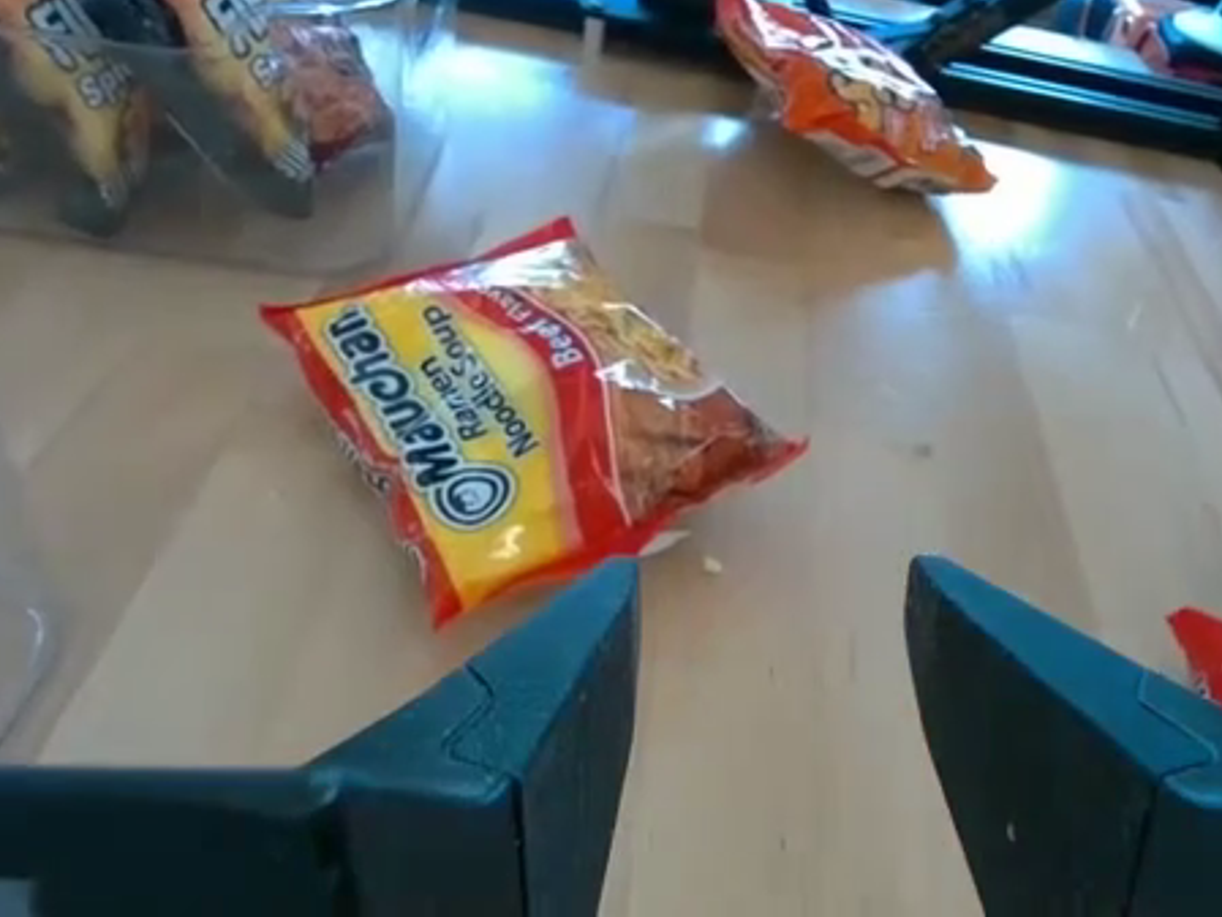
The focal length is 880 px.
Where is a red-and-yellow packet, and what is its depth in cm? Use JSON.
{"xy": [858, 104], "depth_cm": 40.7}
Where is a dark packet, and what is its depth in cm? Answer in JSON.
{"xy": [47, 77], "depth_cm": 29.2}
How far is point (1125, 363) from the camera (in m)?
0.391
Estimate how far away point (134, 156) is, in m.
0.316
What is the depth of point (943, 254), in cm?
42.6
